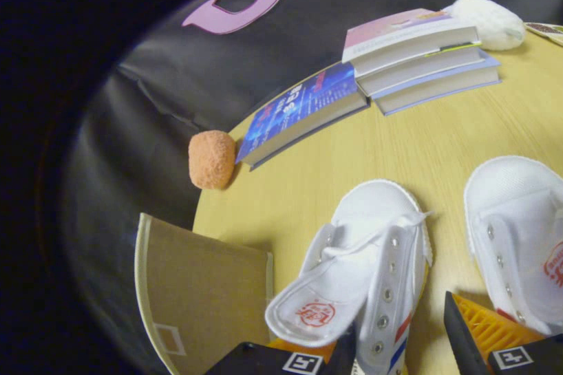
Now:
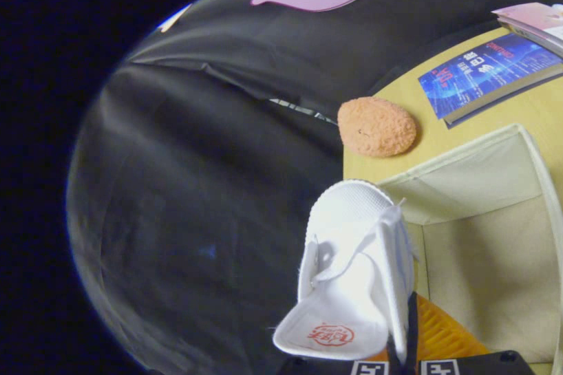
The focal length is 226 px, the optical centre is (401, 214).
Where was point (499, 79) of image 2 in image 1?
[284, 122]
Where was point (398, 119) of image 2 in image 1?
[213, 159]
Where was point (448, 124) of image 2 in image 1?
[250, 167]
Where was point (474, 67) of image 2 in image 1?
[285, 104]
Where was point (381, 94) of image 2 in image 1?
[242, 122]
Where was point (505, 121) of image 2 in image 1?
[277, 168]
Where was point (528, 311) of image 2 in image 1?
hidden
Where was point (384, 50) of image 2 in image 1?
[262, 75]
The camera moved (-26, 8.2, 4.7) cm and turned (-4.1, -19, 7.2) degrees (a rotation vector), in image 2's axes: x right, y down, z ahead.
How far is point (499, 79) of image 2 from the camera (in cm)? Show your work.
Match in image 1: (284, 122)
Lens distortion: too large to triangulate
Depth ≈ 28.0 cm
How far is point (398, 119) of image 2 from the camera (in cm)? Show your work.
Match in image 1: (213, 159)
Lens distortion: too large to triangulate
Depth ≈ 36.9 cm
